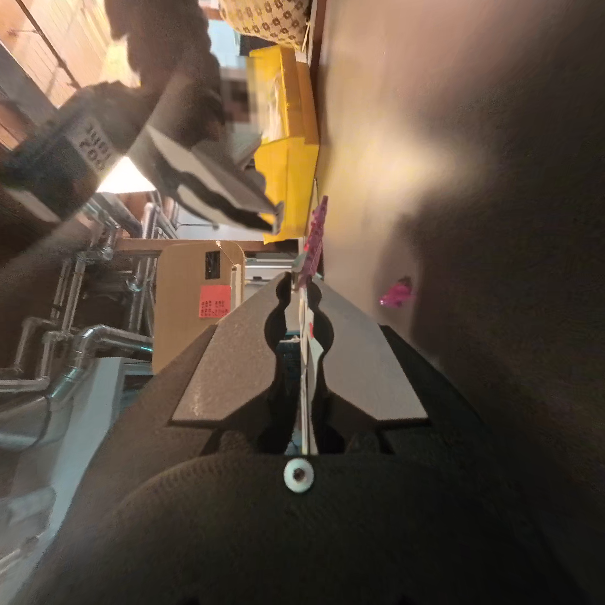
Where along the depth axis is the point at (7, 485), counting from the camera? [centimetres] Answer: 224.7 cm
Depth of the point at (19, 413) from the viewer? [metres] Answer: 2.079 m
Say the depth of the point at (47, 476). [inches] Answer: 93.1 in
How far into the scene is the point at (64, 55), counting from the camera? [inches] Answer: 113.0 in
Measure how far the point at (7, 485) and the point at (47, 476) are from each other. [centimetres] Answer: 26.4 cm
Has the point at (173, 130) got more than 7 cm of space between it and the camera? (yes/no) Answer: Yes
